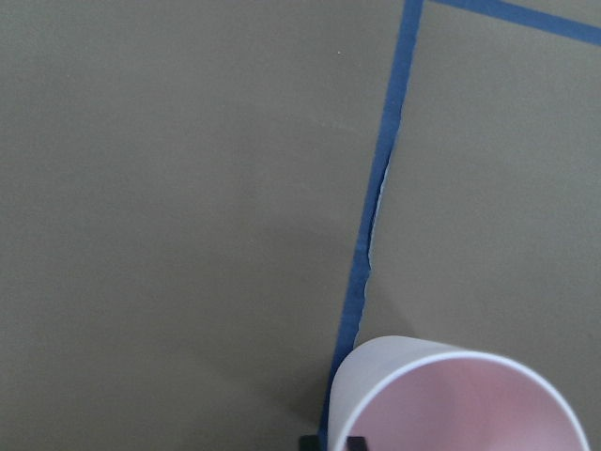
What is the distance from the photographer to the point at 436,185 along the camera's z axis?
0.715 feet

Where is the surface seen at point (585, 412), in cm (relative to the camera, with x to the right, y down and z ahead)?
(14.1, 9.2, 21.5)

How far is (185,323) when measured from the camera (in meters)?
0.202

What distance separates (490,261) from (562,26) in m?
0.132

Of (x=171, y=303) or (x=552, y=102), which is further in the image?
(x=552, y=102)

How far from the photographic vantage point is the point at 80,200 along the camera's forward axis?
0.666 feet

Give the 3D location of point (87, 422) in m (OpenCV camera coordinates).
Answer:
(-0.096, 0.087, 0.196)

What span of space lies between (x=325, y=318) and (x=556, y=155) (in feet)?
0.477

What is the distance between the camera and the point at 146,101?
8.23 inches

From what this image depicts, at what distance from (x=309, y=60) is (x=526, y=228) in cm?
13.8

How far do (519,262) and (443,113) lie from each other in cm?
8.4

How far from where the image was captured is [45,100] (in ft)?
0.673

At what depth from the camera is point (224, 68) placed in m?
0.213

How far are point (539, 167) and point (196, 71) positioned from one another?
7.04 inches

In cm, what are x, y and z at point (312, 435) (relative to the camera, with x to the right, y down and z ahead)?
(0.5, 9.6, 20.3)

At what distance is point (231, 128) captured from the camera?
21.1cm

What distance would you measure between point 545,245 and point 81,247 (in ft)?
0.739

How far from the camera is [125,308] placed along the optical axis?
0.201 metres

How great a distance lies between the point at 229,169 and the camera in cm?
21.0

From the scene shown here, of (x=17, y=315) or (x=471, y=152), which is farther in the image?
(x=471, y=152)
